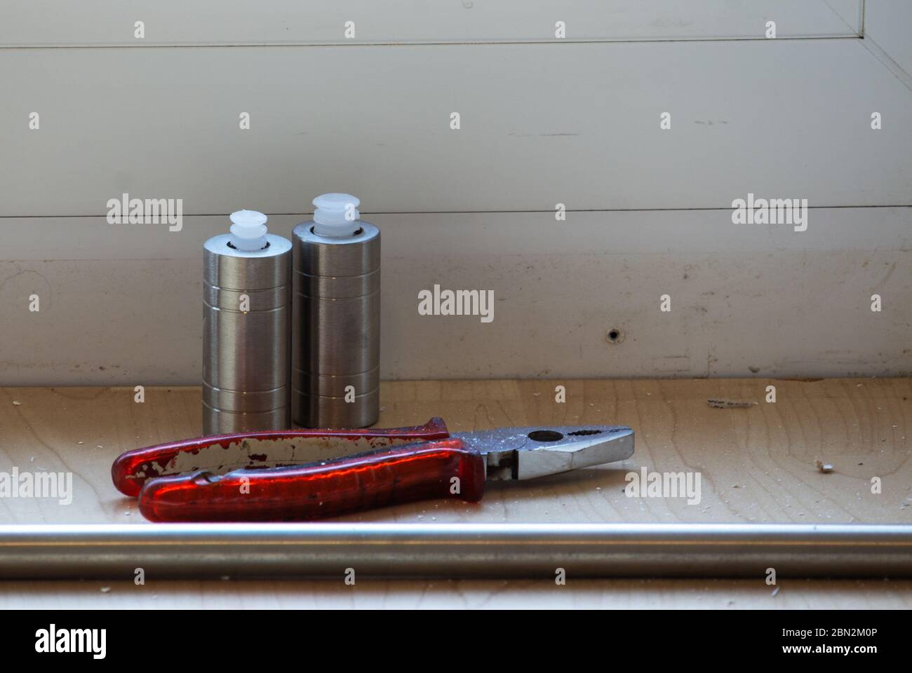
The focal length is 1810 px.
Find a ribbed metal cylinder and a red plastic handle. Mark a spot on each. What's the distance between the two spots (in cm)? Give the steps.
Ribbed metal cylinder: pixel (337, 328), depth: about 65.6 cm
Red plastic handle: pixel (320, 486), depth: about 58.1 cm
Gap across the image: about 5.1 cm
Depth gap = 65.6 - 58.1 = 7.5 cm
Distance = sqrt(gap across the image^2 + depth gap^2) = sqrt(5.1^2 + 7.5^2) = 9.1 cm
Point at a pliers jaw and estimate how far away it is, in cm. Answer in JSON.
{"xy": [547, 449], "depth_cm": 60.8}
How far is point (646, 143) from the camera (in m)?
0.690
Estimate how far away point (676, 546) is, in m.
0.553
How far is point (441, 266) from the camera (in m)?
0.698
